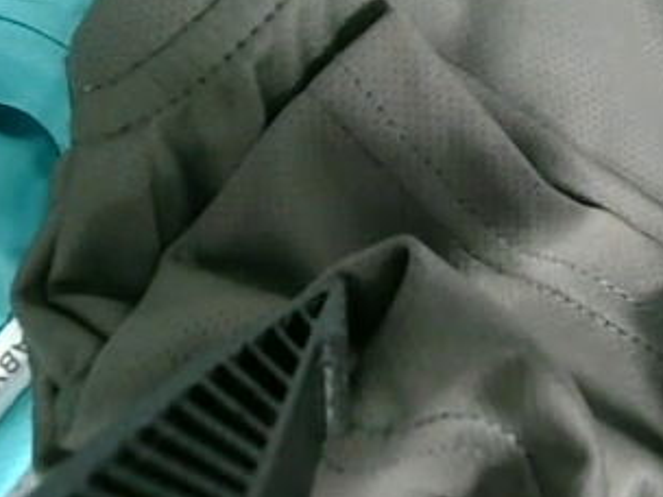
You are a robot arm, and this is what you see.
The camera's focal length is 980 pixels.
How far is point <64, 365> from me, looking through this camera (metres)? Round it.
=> 0.14
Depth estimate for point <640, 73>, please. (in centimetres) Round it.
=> 17
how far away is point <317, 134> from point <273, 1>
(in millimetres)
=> 21
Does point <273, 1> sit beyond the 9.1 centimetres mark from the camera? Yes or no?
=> Yes
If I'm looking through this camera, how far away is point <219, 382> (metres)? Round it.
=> 0.11
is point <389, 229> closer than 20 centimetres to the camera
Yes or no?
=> Yes
